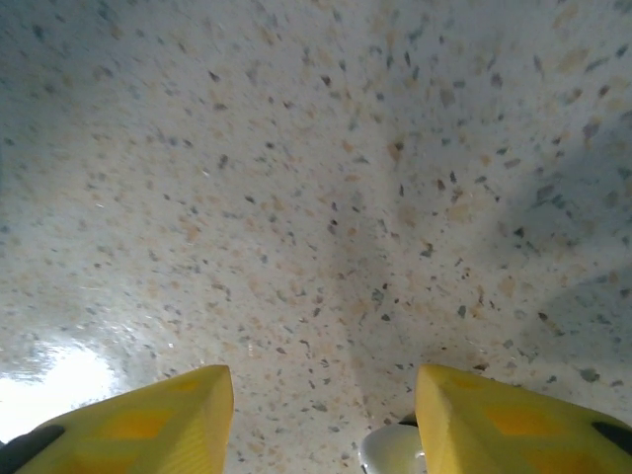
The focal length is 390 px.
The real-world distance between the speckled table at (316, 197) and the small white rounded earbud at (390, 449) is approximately 3 inches.
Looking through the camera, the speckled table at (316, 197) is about 4 inches away.
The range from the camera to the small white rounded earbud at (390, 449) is 4 inches.
